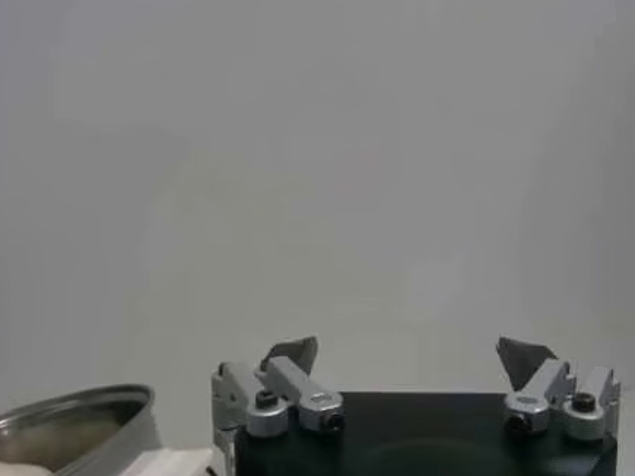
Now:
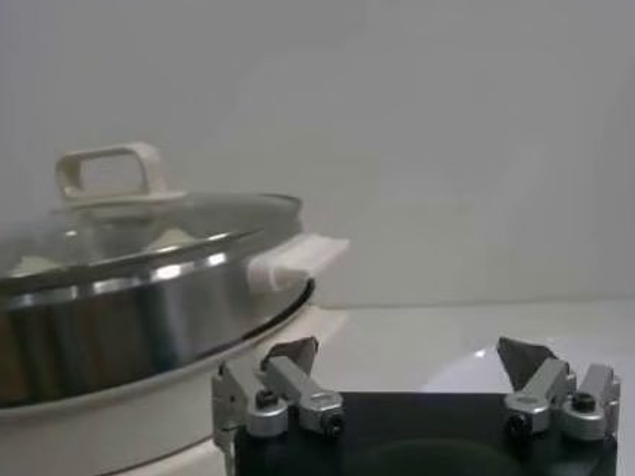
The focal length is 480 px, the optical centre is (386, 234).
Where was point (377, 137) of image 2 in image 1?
[276, 276]
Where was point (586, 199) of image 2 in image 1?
[513, 305]
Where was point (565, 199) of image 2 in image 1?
[492, 309]
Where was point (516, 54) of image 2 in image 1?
[408, 168]
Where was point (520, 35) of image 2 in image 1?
[409, 149]
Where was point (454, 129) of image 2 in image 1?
[359, 254]
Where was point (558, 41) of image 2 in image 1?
[448, 150]
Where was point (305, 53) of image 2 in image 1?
[184, 197]
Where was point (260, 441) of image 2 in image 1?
on the gripper
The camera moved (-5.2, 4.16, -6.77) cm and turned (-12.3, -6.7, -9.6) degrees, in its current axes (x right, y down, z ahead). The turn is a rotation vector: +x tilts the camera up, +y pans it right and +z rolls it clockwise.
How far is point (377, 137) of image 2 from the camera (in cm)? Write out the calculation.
Match in image 1: (276, 276)
Lens distortion: small
Without the rotation = (276, 276) rotated by (12.3, 6.7, 9.6) degrees = (336, 159)
Shift in x = 336 - 377 = -41 px
Pixels from centre = 336 - 386 = -50 px
Depth = (focal length * move right - pixels from centre * move ahead) / shift = (480 * (-5.2) - (-50) * (-6.77)) / (-41) = (-2496 - 338.5) / (-41) = -2834.5 / (-41) = 69.1 cm
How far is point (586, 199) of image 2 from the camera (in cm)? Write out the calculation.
Match in image 1: (513, 305)
Lens distortion: small
Without the rotation = (513, 305) rotated by (12.3, 6.7, 9.6) degrees = (568, 228)
Shift in y = 228 - 199 = 29 px
Pixels from centre = 228 - 234 = -6 px
Depth = (focal length * move down - pixels from centre * move ahead) / shift = (480 * 4.16 - (-6) * (-6.77)) / 29 = (1996.8 - 40.62) / 29 = 1956.18 / 29 = 67.5 cm
